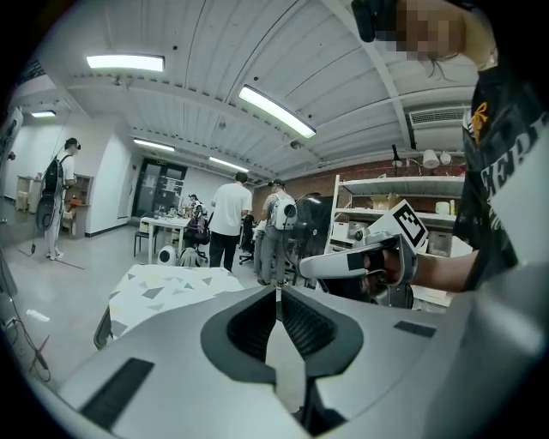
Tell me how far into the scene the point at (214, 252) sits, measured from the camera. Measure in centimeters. That's 176.4 centimeters.
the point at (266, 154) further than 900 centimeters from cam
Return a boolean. False
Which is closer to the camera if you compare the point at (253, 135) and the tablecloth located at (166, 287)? It's the tablecloth located at (166, 287).
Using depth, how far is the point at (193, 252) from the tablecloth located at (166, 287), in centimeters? 163.6 centimeters
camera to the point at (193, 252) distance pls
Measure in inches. Close to 76.9 inches.
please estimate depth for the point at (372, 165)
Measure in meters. Approximately 2.194 meters.
